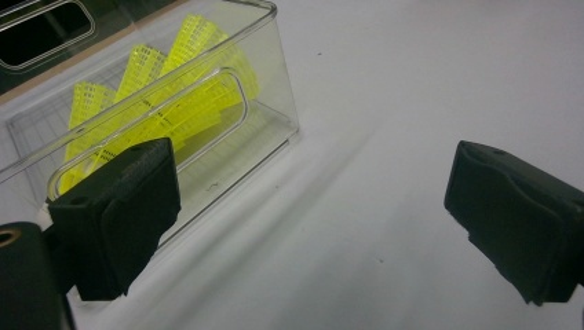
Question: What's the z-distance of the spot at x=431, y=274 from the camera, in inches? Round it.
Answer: 5 inches

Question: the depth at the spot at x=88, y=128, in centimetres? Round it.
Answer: 10 centimetres

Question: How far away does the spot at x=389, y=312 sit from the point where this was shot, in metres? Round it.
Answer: 0.12 metres

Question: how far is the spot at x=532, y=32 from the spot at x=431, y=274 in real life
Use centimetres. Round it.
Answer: 21 centimetres

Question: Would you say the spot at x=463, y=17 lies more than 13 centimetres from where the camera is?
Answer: Yes

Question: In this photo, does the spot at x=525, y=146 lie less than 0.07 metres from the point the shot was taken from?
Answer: No

